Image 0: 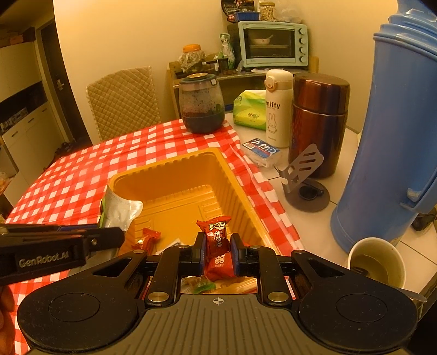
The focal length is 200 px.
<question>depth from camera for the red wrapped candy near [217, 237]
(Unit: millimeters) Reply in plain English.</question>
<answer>The depth is 139 millimetres.</answer>
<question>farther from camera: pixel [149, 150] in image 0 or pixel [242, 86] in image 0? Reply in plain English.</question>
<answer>Looks like pixel [242, 86] in image 0.</answer>
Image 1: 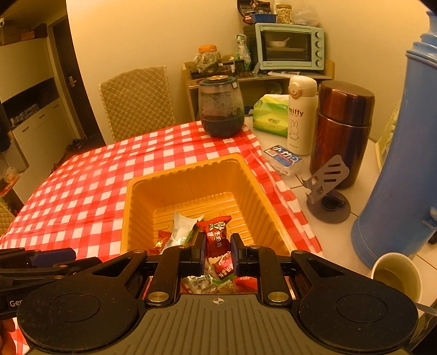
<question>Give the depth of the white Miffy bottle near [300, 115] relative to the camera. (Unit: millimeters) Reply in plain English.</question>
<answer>Close to 397 millimetres.</answer>
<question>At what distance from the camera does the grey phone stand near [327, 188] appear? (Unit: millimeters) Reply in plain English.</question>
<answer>Maybe 290 millimetres.</answer>
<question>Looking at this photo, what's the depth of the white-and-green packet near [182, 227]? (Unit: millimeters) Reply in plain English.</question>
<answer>I'd estimate 311 millimetres.</answer>
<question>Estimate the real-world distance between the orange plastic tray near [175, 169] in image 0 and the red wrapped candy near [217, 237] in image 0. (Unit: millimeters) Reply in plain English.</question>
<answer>About 259 millimetres, straight-line.</answer>
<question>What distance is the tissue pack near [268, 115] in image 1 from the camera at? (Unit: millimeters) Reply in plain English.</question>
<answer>It's roughly 541 millimetres from the lens.</answer>
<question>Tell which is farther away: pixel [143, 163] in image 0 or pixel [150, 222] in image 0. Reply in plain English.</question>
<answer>Looks like pixel [143, 163] in image 0.</answer>
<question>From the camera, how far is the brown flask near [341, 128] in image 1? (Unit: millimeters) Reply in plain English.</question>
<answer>Somewhere near 293 millimetres.</answer>
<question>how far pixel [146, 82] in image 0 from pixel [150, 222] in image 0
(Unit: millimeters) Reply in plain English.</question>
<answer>Roughly 1021 millimetres in a straight line.</answer>
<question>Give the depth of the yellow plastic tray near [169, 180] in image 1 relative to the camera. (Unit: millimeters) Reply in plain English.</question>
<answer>The camera is 361 millimetres from the yellow plastic tray near [169, 180] in image 1.</answer>
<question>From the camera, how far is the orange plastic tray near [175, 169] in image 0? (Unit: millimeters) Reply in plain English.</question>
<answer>Roughly 375 millimetres from the viewpoint.</answer>
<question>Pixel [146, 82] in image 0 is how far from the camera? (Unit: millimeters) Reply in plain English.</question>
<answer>Roughly 1039 millimetres.</answer>
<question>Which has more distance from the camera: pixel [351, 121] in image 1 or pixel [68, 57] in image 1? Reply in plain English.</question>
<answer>That's pixel [68, 57] in image 1.</answer>
